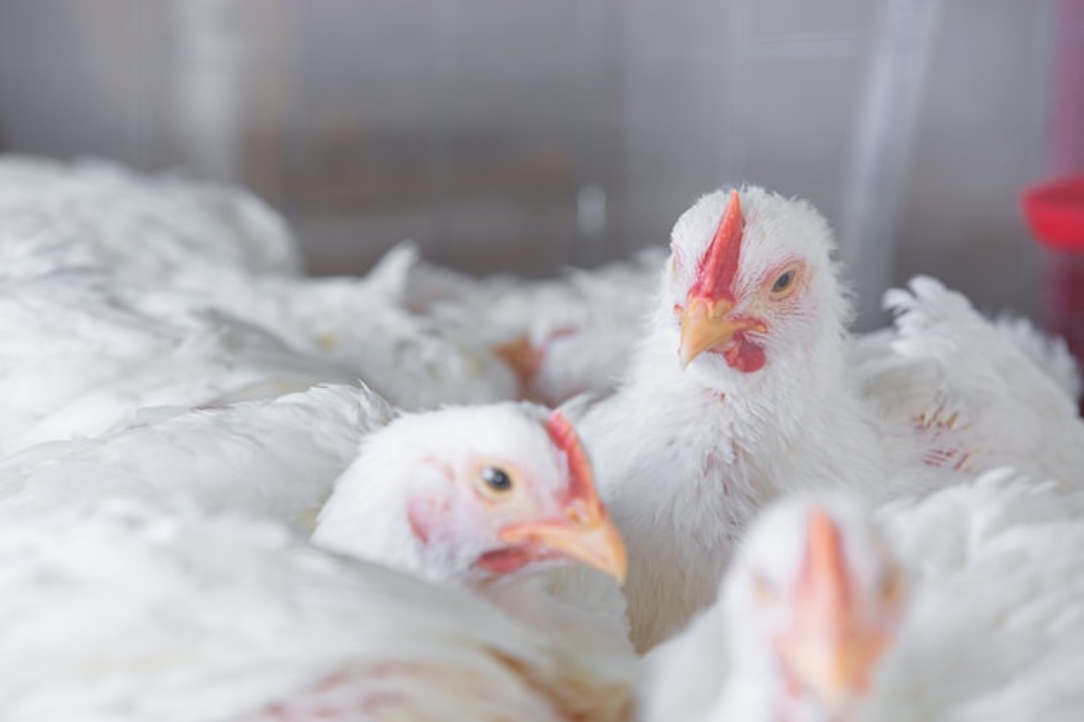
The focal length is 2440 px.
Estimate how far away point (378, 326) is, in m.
0.92
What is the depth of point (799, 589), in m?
0.49
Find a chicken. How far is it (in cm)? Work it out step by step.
Pixel: (733, 402)
Edge pixels: (646, 648), (802, 205)
Apparent span = √((802 − 646)² + (648 − 205)²) = 470 px
Real span ≈ 13.0 cm
Depth = focal length × real span / apparent span = 2440 × 13.0 / 470 = 67.5 cm
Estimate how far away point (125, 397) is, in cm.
73.4
